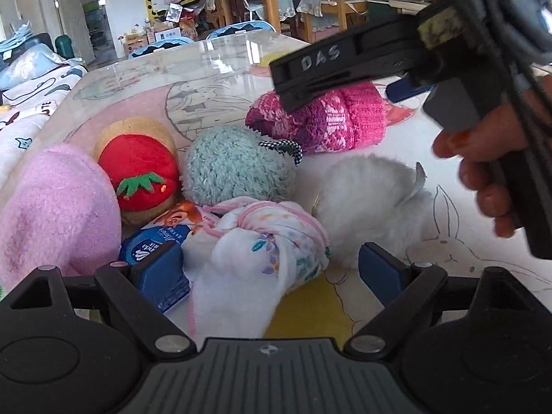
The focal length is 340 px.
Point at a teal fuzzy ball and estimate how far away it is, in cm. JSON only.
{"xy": [228, 164], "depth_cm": 18.5}
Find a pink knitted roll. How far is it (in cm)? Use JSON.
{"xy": [346, 119], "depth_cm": 23.6}
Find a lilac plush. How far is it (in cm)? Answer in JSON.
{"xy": [61, 217], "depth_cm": 11.7}
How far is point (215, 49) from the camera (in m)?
0.736
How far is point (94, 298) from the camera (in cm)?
8.3
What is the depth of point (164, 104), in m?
0.443
